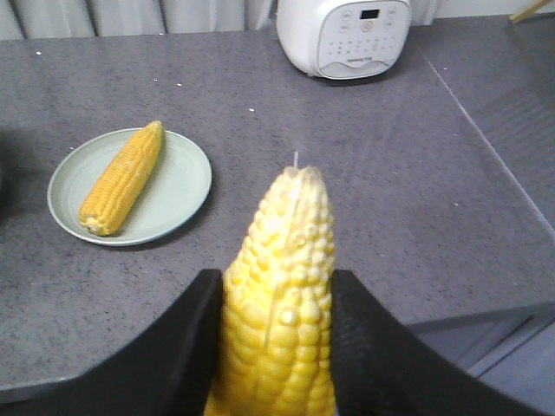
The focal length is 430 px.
How wide is the corn cob seen at (x=105, y=210), so I know how far to open the claw? Use inches. Answer: 1.9 inches
